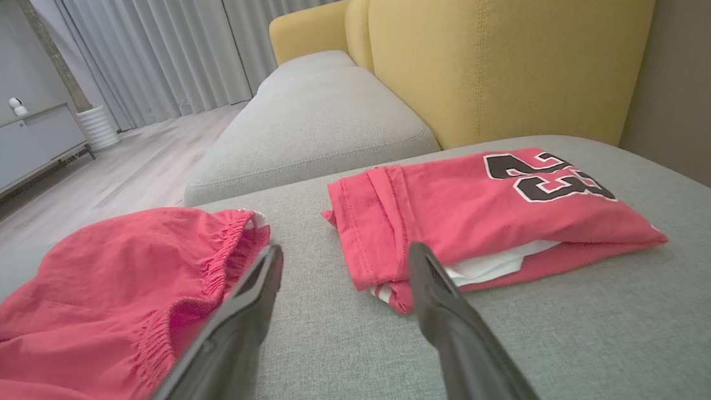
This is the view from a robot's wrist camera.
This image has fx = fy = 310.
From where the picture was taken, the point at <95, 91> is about 3236 mm away.
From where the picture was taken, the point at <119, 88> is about 3383 mm away.
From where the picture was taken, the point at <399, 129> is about 662 mm away.
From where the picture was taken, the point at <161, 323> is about 187 mm away.
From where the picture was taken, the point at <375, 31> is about 1327 mm away.
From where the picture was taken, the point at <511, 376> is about 58 mm away.
